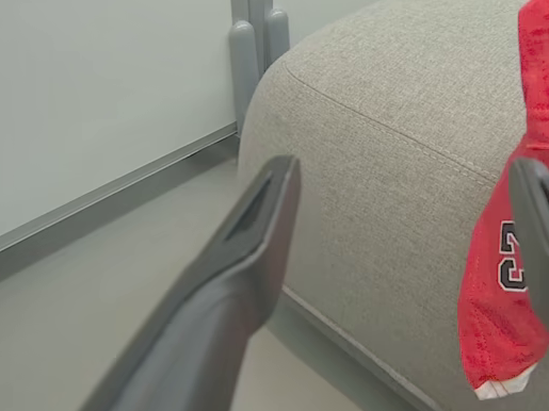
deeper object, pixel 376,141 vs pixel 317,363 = pixel 317,363
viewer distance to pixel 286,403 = 0.57 m
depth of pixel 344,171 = 0.40 m
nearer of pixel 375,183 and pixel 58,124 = pixel 375,183
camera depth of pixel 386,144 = 0.37 m
